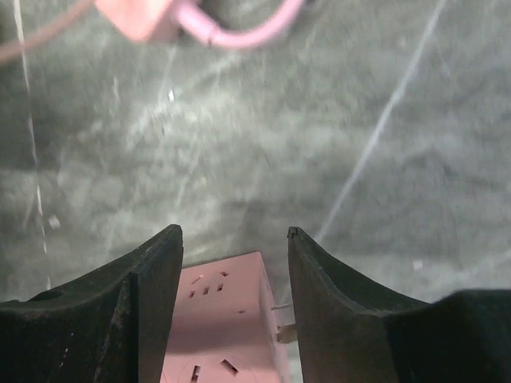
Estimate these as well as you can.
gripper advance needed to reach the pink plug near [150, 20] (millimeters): 62
